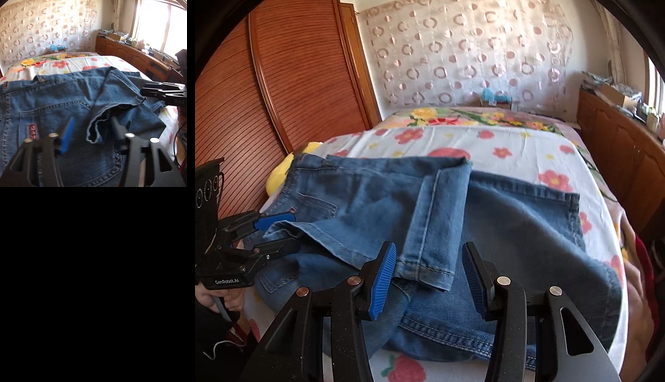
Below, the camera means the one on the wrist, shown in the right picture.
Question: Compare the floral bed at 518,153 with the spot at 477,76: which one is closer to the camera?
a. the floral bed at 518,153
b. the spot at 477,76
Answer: a

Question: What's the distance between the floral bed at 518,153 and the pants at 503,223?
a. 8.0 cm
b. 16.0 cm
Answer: b

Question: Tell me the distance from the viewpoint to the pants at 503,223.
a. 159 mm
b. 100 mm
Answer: a

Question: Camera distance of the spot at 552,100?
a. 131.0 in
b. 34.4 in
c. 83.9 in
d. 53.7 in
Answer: d

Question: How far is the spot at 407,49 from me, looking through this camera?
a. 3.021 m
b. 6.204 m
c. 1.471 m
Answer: c

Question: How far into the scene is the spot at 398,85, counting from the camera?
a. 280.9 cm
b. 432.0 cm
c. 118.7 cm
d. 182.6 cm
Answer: d

